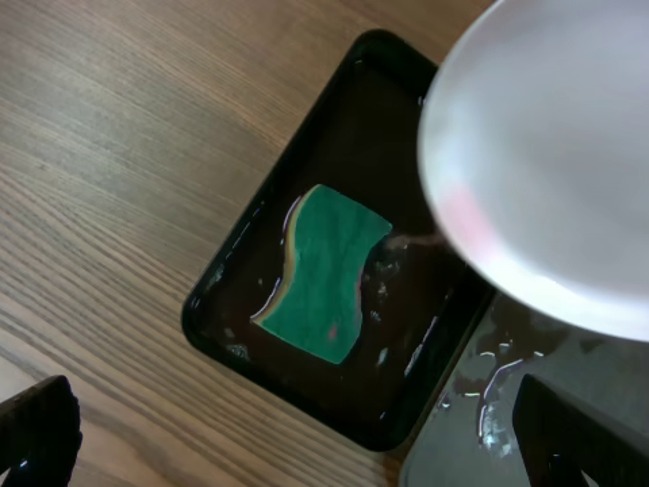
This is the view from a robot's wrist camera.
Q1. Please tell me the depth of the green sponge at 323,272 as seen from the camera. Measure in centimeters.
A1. Approximately 33.8 cm.

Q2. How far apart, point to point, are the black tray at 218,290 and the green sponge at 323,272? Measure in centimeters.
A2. 8.1 cm

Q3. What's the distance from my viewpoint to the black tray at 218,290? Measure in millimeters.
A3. Approximately 326 mm.

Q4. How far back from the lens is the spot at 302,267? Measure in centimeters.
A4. Estimated at 33.1 cm.

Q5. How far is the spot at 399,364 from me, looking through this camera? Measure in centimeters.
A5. Approximately 35.7 cm.

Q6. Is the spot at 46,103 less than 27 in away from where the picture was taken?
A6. yes

